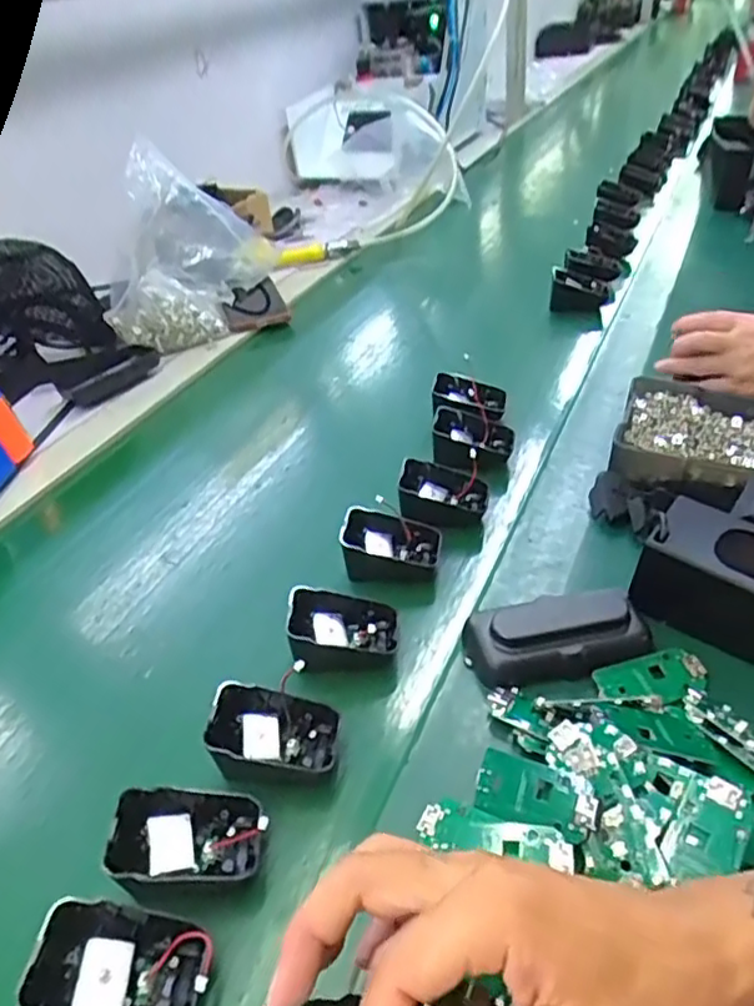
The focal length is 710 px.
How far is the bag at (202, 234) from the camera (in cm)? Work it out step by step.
Opposite edges: (129, 152), (270, 269)
Physical size ≈ 20.8 cm
Size in pixels = sqrt((270 - 129)^2 + (269 - 152)^2) = 183 px
Depth = focal length * physical size / size in pixels = 710 * 20.8 / 183 = 80.7 cm
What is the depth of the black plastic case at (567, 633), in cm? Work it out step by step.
Opposite edges: (463, 652), (648, 627)
Physical size ≈ 11.3 cm
Size in pixels = sqrt((648 - 463)^2 + (652 - 627)^2) = 187 px
Depth = focal length * physical size / size in pixels = 710 * 11.3 / 187 = 42.9 cm
